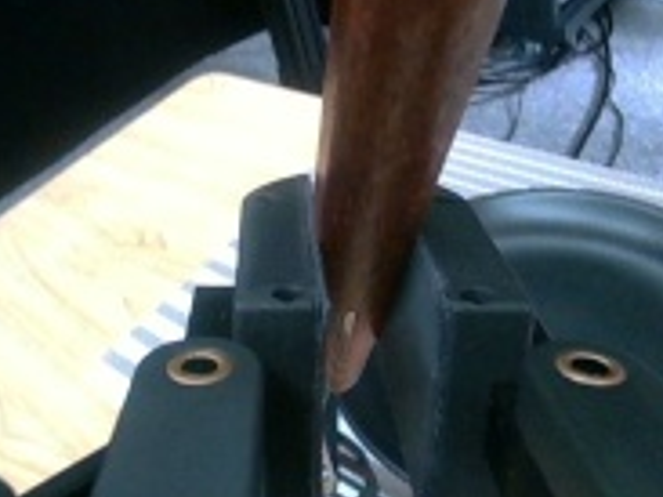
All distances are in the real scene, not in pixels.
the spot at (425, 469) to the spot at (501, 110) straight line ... 1.610 meters
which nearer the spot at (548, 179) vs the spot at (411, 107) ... the spot at (411, 107)
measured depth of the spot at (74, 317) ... 0.504 meters
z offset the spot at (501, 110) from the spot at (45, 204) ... 1.019 meters
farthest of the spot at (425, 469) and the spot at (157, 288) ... the spot at (157, 288)
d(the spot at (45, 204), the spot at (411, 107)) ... 0.593 meters
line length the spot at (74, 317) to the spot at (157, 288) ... 0.057 meters
